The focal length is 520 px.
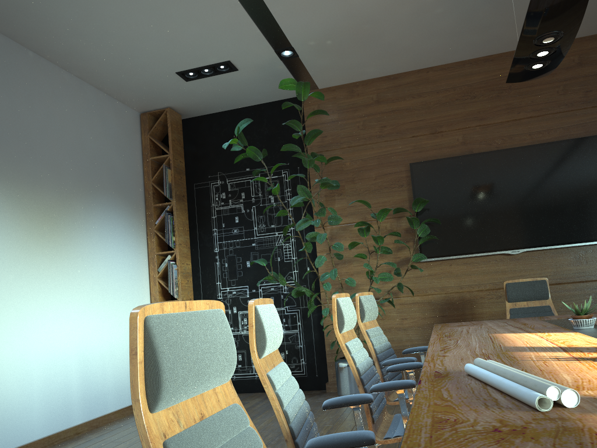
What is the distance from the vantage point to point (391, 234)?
218 inches

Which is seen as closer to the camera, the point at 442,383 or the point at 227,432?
the point at 227,432

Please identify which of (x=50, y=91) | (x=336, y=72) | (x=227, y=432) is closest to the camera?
(x=227, y=432)

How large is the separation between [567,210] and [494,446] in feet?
17.3

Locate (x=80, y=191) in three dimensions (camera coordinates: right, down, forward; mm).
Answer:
(-2299, -592, 5438)

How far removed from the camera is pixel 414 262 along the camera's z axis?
6.00m

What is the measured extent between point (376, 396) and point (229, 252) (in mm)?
4275

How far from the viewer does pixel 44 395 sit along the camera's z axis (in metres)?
4.65

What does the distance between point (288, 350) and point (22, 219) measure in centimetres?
334

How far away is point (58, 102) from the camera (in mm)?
5270

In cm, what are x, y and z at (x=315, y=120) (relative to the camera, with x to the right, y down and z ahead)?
(21, -159, 646)

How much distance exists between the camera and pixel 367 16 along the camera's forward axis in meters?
4.89

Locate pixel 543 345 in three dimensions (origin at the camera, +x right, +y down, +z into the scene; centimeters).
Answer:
(113, 45, 239)

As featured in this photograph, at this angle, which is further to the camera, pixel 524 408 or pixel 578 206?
pixel 578 206

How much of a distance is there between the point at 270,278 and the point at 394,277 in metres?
1.45

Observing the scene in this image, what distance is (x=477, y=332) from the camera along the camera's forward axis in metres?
3.37

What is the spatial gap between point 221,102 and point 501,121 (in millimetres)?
3412

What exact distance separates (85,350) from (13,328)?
0.95 m

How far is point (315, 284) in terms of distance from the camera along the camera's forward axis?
252 inches

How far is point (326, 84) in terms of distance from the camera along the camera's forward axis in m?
6.37

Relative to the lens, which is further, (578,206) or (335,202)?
(335,202)

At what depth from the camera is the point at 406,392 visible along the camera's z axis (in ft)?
11.9

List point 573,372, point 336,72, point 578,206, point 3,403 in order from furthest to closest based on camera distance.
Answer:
point 336,72
point 578,206
point 3,403
point 573,372
